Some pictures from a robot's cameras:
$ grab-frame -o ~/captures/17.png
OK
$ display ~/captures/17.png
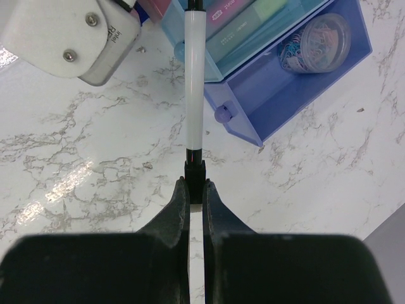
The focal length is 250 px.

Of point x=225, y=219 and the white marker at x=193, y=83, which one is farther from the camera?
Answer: The white marker at x=193, y=83
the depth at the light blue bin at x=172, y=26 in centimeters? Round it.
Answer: 23 centimeters
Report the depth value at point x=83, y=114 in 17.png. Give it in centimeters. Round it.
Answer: 26 centimeters
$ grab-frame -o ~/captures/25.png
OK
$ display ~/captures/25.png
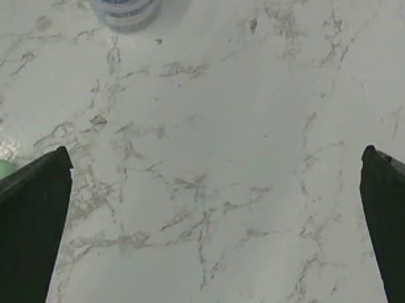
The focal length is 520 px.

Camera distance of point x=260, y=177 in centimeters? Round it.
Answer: 41 centimeters
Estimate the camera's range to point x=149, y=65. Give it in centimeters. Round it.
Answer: 42 centimeters
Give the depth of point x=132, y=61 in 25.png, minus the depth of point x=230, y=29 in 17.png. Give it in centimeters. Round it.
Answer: 15 centimeters
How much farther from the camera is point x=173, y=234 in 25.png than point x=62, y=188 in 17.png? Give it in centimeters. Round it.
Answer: 13 centimeters
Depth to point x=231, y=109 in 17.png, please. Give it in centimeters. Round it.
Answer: 24 centimeters
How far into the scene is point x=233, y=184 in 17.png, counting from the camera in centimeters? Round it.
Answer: 33 centimeters
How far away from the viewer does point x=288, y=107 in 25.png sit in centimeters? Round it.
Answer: 42 centimeters
